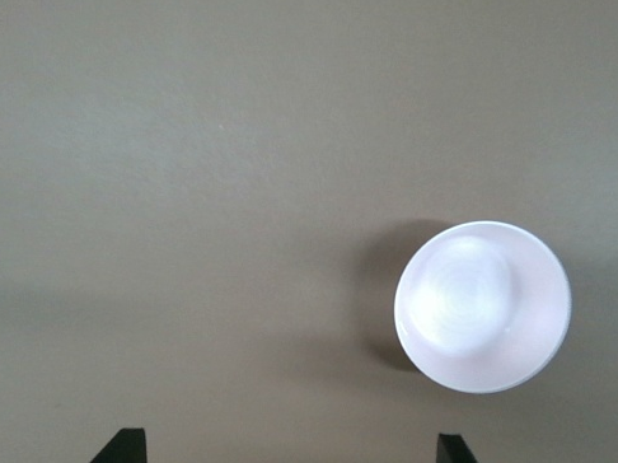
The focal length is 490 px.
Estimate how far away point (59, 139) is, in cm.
36.1
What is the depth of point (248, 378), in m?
0.383
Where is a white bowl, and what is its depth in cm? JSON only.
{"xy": [485, 289], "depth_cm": 37.0}
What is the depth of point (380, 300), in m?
0.376
